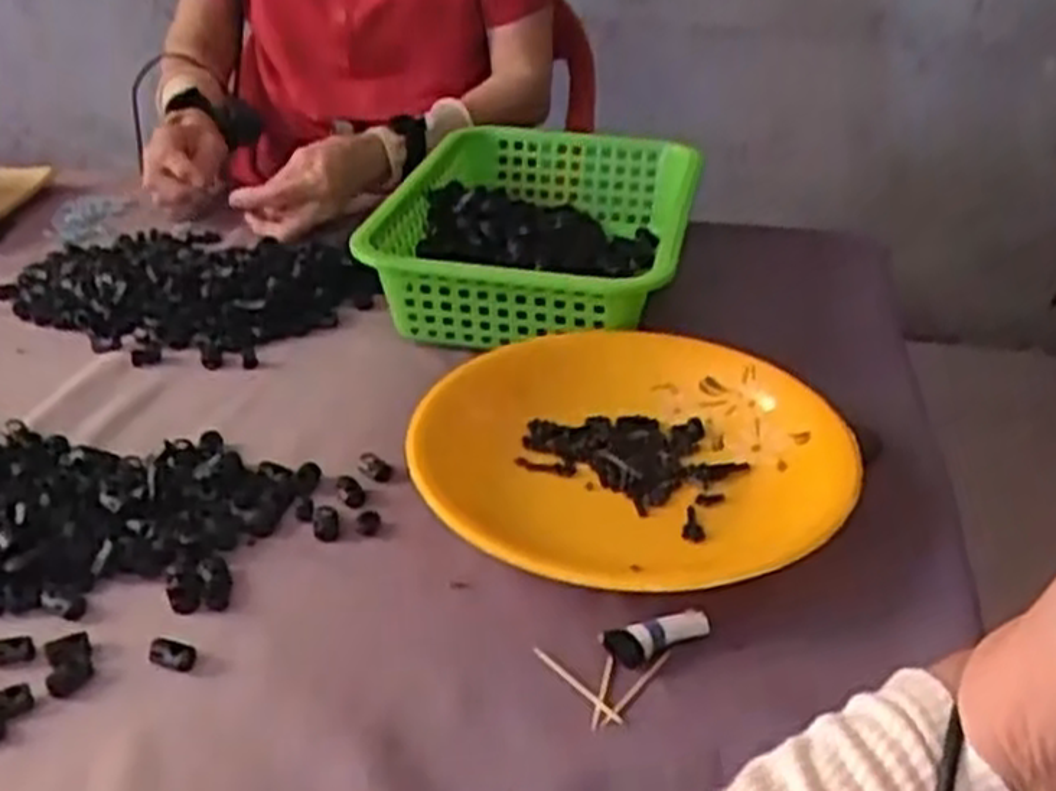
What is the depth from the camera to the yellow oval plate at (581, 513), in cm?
61.3
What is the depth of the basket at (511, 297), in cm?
83.2
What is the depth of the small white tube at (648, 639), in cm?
51.5
